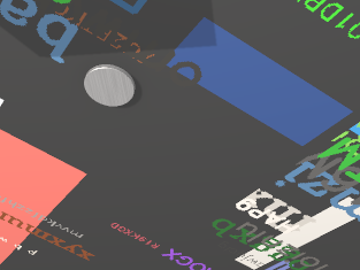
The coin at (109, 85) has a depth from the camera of 203 mm.
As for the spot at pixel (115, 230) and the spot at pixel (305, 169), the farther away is the spot at pixel (115, 230).
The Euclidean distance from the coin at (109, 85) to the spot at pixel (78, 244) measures 116 mm.
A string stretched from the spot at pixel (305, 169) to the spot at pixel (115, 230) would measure 98 mm.
